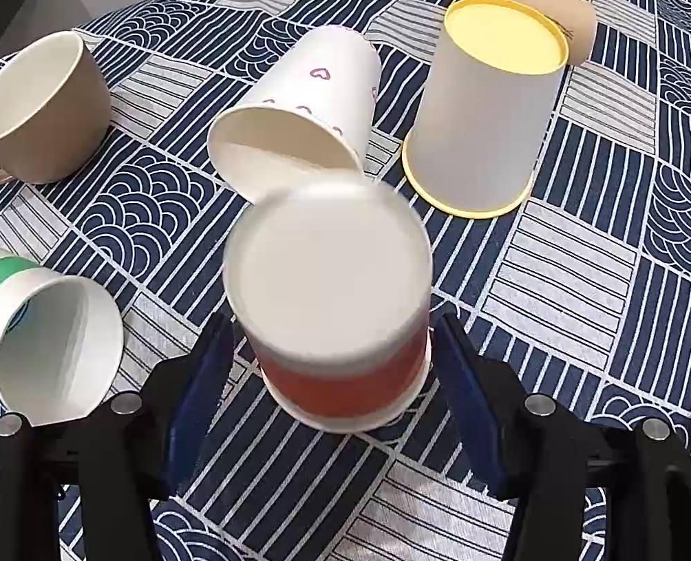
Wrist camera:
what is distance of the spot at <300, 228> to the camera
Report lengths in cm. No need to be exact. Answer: 11
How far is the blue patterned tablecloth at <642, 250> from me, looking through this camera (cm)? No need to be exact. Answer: 20
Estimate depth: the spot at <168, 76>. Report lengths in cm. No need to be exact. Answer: 27
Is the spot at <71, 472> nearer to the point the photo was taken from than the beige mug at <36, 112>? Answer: yes
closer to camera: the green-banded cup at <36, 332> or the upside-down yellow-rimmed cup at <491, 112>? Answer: upside-down yellow-rimmed cup
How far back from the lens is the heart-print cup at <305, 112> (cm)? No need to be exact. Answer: 15
